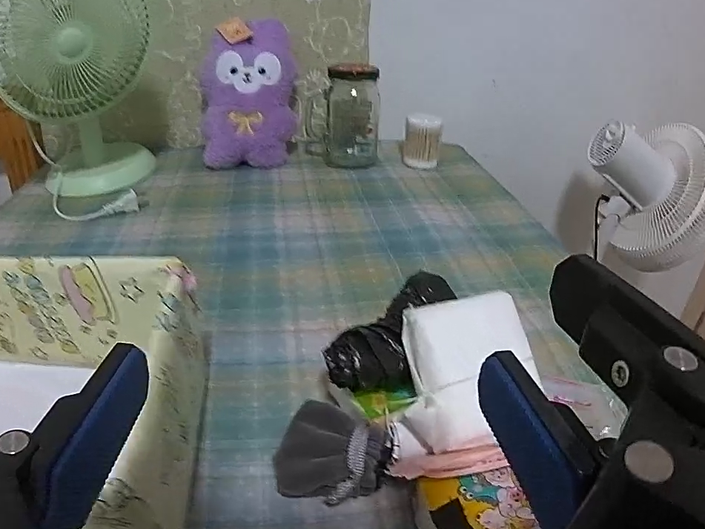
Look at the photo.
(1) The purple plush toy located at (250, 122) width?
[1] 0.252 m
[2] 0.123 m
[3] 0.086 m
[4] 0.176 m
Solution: 2
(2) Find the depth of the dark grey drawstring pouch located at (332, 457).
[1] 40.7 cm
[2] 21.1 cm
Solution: 2
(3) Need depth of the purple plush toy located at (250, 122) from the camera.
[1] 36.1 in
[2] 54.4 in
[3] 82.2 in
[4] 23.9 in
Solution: 4
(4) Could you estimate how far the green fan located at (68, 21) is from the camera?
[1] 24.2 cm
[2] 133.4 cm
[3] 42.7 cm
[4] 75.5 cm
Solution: 3
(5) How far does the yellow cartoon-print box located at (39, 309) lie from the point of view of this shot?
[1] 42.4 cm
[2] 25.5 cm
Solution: 2
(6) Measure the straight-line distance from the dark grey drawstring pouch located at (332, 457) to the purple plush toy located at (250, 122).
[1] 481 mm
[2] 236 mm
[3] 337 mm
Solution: 1
